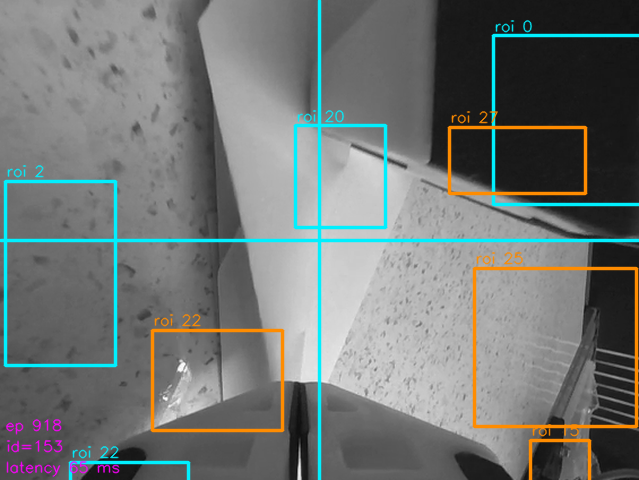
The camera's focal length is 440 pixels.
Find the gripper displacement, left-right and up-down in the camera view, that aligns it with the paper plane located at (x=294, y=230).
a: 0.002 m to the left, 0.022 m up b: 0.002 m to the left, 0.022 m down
a
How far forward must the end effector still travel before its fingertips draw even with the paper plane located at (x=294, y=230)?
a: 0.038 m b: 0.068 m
a
